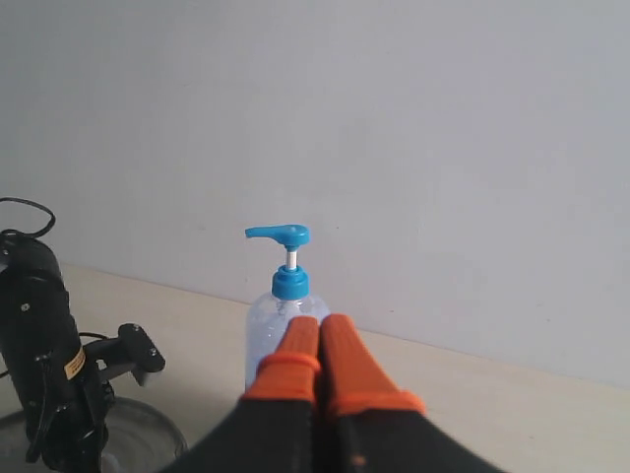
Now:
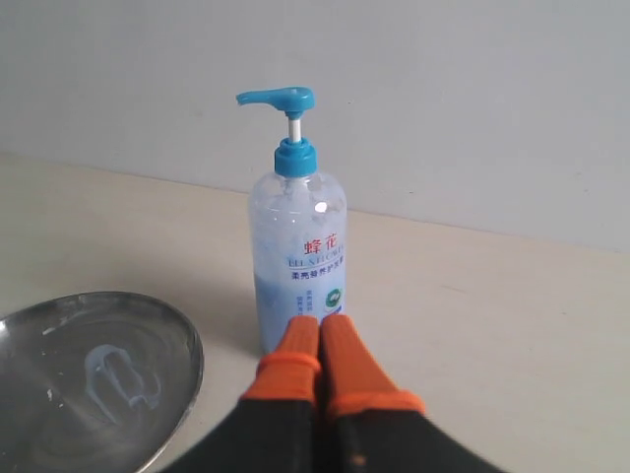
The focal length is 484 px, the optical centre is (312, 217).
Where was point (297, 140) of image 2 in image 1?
[293, 268]
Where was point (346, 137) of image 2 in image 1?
[335, 258]
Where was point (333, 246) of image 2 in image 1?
hidden
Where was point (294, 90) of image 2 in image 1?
[293, 227]
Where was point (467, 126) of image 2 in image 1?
[441, 256]
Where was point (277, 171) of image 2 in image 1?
[273, 294]
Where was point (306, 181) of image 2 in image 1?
[298, 304]
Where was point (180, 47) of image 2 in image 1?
[194, 173]
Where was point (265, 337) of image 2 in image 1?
hidden
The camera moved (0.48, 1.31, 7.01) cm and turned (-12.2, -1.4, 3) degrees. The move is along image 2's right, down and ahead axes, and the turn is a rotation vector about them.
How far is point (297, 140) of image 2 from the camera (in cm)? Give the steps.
Match in image 1: (293, 268)
Lens distortion: small
Without the rotation = (293, 268) rotated by (12.2, 1.4, -3) degrees = (305, 165)
Disparity in y = 165 - 140 = 25 px
Pixels from centre = 165 - 217 = -52 px
Depth = (focal length · move down - pixels from centre · move ahead) / disparity = (484 · 1.31 - (-52) · 7.01) / 25 = (634.04 - (-364.52)) / 25 = 998.56 / 25 = 39.9 cm
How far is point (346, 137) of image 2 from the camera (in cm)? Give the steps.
Match in image 1: (335, 258)
Lens distortion: small
Without the rotation = (335, 258) rotated by (12.2, 1.4, -3) degrees = (346, 153)
Disparity in y = 153 - 137 = 16 px
Pixels from centre = 153 - 217 = -64 px
Depth = (focal length · move down - pixels from centre · move ahead) / disparity = (484 · 1.31 - (-64) · 7.01) / 16 = (634.04 - (-448.64)) / 16 = 1082.68 / 16 = 67.7 cm
